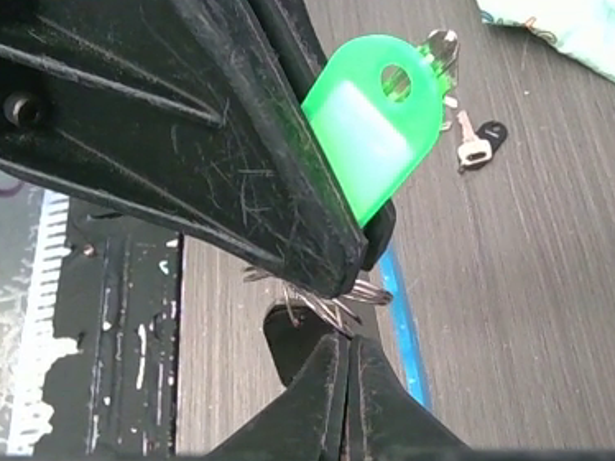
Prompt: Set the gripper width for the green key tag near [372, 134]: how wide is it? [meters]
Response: 0.022 meters.

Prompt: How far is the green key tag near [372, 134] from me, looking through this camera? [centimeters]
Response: 10.7 centimeters.

